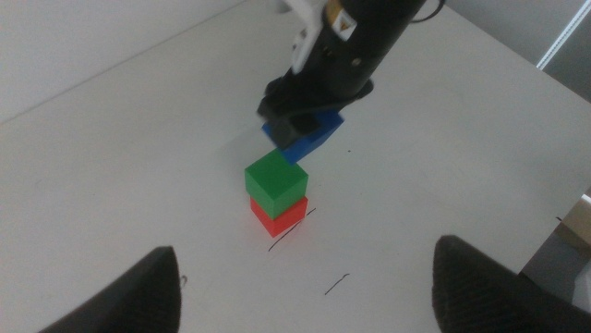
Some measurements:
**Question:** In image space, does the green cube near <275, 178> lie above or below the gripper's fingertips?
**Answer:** Above

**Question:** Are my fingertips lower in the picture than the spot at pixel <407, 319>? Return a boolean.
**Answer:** False

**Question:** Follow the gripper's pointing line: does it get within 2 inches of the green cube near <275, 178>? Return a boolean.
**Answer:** False

